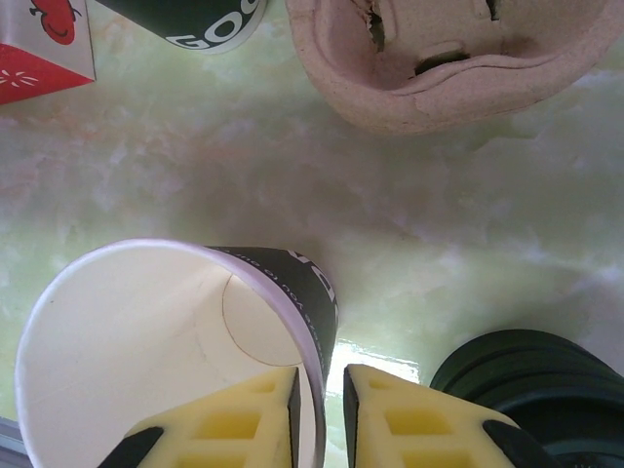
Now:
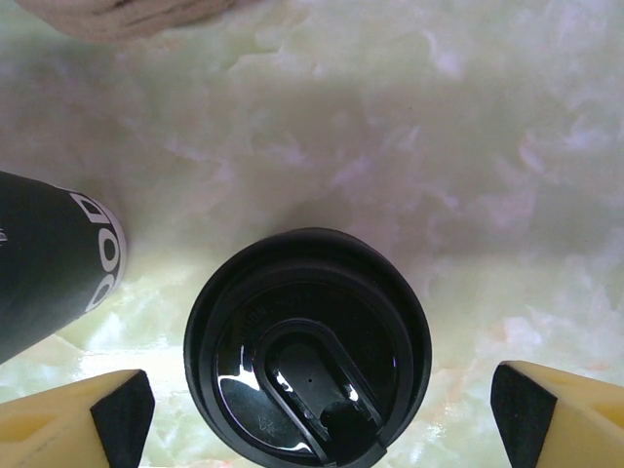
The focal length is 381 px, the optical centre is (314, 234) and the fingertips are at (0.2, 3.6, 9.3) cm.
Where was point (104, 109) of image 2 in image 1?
[336, 173]
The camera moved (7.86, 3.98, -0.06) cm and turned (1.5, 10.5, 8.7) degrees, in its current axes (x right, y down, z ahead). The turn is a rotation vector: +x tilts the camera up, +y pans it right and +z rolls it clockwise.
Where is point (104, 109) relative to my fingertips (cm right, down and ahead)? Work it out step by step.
Match in image 1: (336, 173)
Lens distortion: small
With the camera's turn undone = (336, 173) rotated by (-1.5, -10.5, -8.7) degrees = (257, 185)
Disparity in x = 257 - 104 = 153 px
Pixels from centre = 257 - 314 = -57 px
Depth = (focal length × move right - pixels from centre × move ahead) / disparity = (381 × 7.86 - (-57) × (-0.06)) / 153 = (2994.66 - 3.42) / 153 = 2991.24 / 153 = 19.6 cm
Right of the camera ≈ -11.0 cm
Down from the camera ≈ -6.5 cm
From the fingertips = (right, down, depth) - fingertips = (-11.0, -6.5, 19.6) - (0.2, 3.6, 9.3) = (-11.2, -10.1, 10.3) cm
Between the fingers? no
